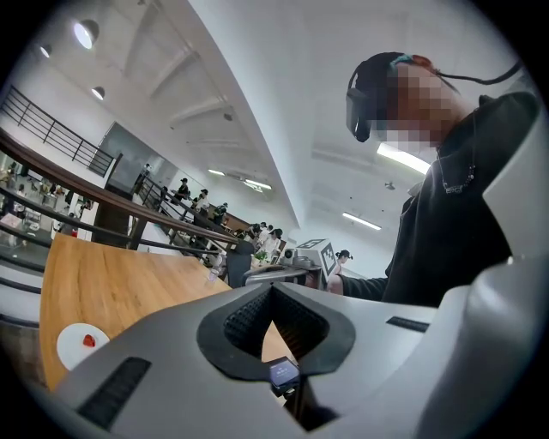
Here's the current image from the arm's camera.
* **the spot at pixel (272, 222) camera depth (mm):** 4929
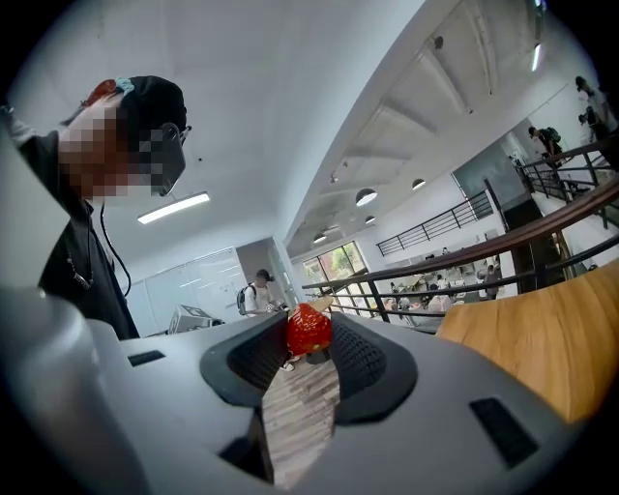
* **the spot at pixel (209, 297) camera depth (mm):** 2314
